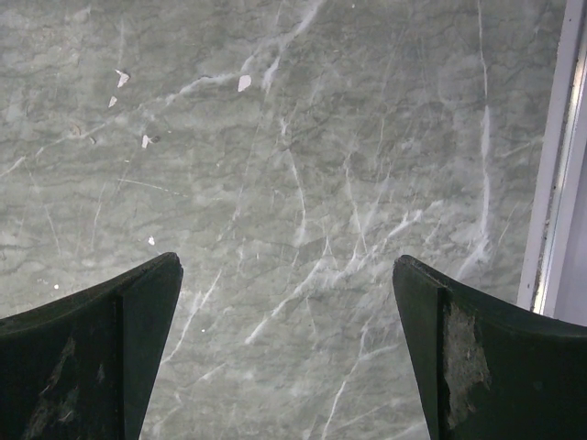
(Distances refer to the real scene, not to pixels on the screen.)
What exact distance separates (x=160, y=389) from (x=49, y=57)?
24.0 centimetres

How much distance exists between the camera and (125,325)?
0.099m

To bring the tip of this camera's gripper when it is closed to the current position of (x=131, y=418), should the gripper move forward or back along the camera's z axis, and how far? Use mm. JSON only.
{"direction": "back", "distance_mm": 46}

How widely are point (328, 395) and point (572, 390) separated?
0.234 meters

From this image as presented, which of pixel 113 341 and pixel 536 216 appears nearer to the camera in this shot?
pixel 113 341

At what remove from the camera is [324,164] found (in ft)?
0.775

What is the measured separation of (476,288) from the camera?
0.250m

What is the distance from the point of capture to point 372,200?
240mm

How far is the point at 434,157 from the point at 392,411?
0.189 meters

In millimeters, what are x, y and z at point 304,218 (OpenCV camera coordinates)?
(2, 1, 243)

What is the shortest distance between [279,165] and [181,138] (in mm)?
66

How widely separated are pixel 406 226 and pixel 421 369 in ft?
0.443

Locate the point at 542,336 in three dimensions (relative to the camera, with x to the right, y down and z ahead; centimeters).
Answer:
(4.3, 2.1, 6.4)

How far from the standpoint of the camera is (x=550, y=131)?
233 millimetres

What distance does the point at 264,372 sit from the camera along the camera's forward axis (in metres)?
0.264

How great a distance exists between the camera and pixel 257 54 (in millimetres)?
224

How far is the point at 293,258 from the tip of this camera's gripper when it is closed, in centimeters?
9.9

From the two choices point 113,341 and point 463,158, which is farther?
point 463,158

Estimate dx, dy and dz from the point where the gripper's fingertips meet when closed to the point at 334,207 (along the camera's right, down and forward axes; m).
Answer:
(0.026, -0.023, 0.092)

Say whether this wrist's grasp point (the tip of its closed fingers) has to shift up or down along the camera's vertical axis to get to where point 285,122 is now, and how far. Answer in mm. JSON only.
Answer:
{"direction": "up", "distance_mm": 78}

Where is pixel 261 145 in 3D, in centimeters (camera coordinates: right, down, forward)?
(-2.5, -4.7, 23.4)

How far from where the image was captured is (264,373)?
10.41 inches

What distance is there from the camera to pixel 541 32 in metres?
0.220

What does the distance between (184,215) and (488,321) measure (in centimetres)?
20.4
